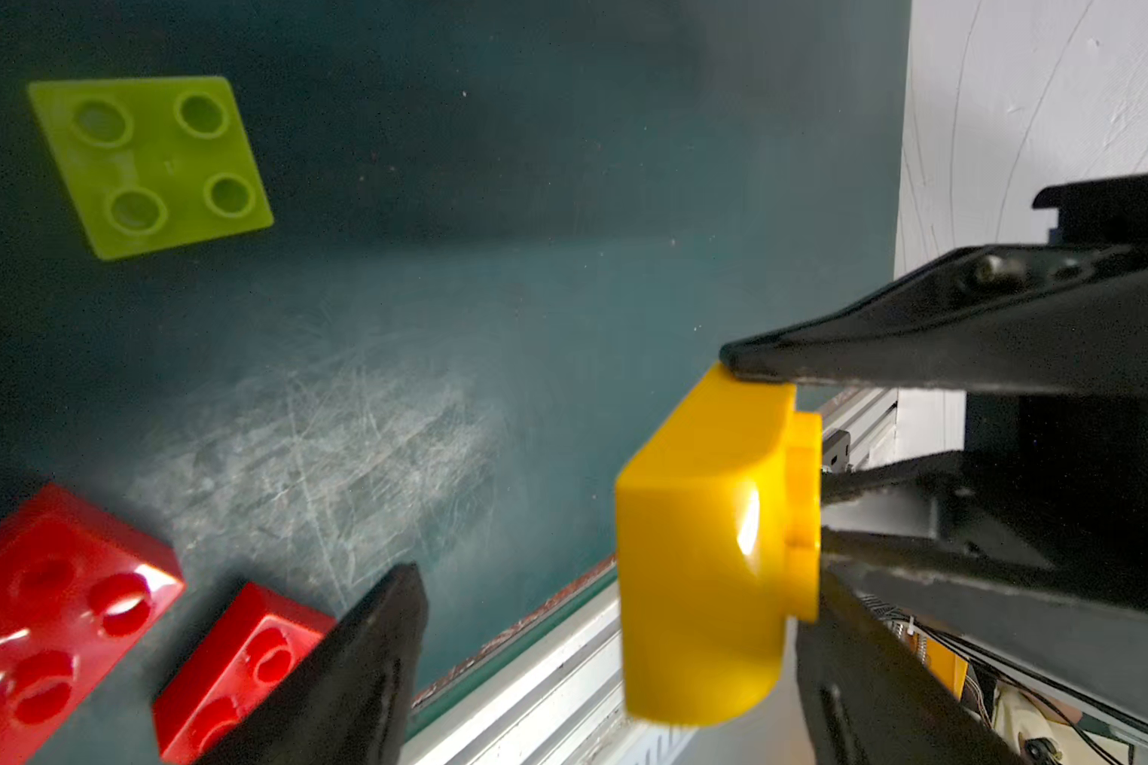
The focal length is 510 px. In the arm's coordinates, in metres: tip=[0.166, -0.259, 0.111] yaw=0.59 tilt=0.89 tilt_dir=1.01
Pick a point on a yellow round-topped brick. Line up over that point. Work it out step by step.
Yellow round-topped brick: pixel (719, 527)
Spot straight below the gripper: (382, 453)
Error right in the picture ≈ -0.004 m
Error up in the picture ≈ 0.024 m (measured in the arm's xy plane; from this camera angle, the point appears below the landing spot)
Picture right, in the arm's axes = (cos(yaw), sin(yaw)) = (cos(0.59), sin(0.59)) = (0.831, 0.556)
Picture up, in the arm's axes = (-sin(yaw), cos(yaw)) = (-0.556, 0.831)
Move = error right * picture right + error up * picture up = -0.004 * (0.831, 0.556) + 0.024 * (-0.556, 0.831) = (-0.017, 0.018) m
New position = tip + move = (0.166, -0.259) + (-0.017, 0.018) = (0.149, -0.241) m
Length of the move = sqrt((-0.017)^2 + 0.018^2) = 0.025 m
Lined up to begin with (within 0.02 m)? 0.025 >= 0.02, so no
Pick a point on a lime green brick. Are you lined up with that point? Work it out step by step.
Lime green brick: pixel (147, 138)
Spot straight below the gripper: (382, 453)
Error right in the picture ≈ -0.049 m
Error up in the picture ≈ 0.082 m
Picture right, in the arm's axes = (cos(yaw), sin(yaw)) = (cos(0.59), sin(0.59)) = (0.831, 0.556)
Picture up, in the arm's axes = (-sin(yaw), cos(yaw)) = (-0.556, 0.831)
Move = error right * picture right + error up * picture up = -0.049 * (0.831, 0.556) + 0.082 * (-0.556, 0.831) = (-0.086, 0.041) m
New position = tip + move = (0.166, -0.259) + (-0.086, 0.041) = (0.080, -0.218) m
Length of the move = sqrt((-0.086)^2 + 0.041^2) = 0.095 m
Lined up (within 0.02 m)? 0.095 >= 0.02, so no
